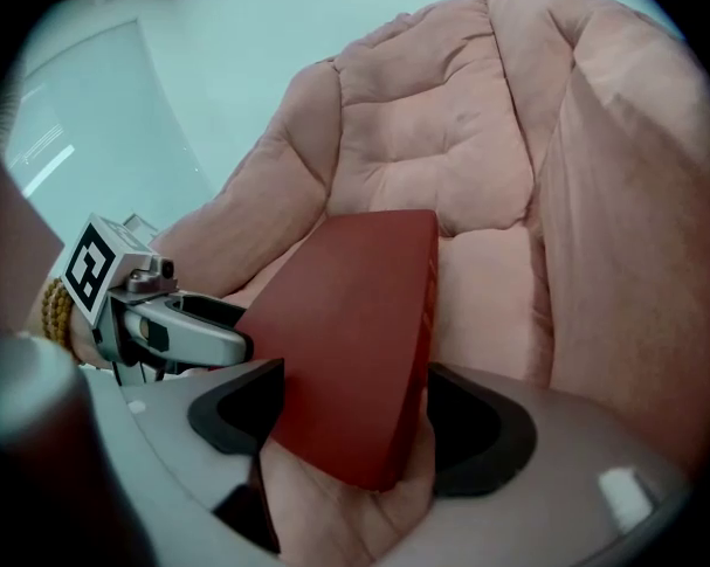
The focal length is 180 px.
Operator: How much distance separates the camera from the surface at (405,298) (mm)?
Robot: 108 mm
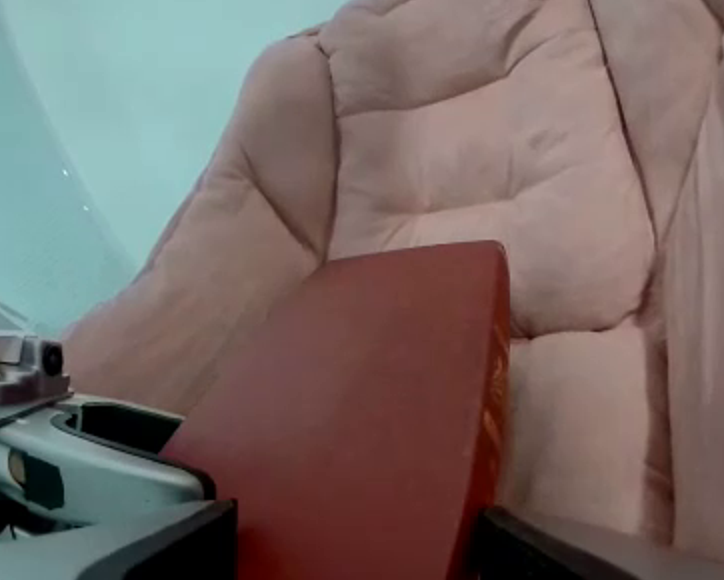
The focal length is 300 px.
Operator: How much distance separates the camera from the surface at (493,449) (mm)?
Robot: 89 mm
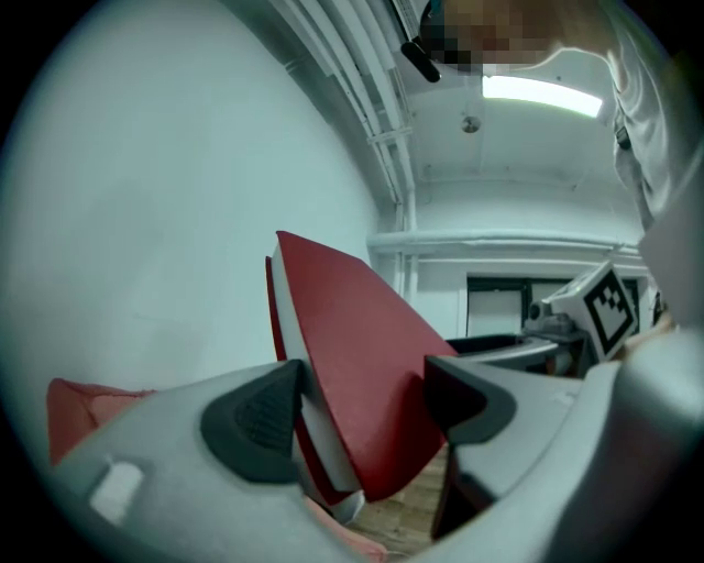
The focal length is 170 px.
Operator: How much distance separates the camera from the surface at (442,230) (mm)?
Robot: 1477 mm
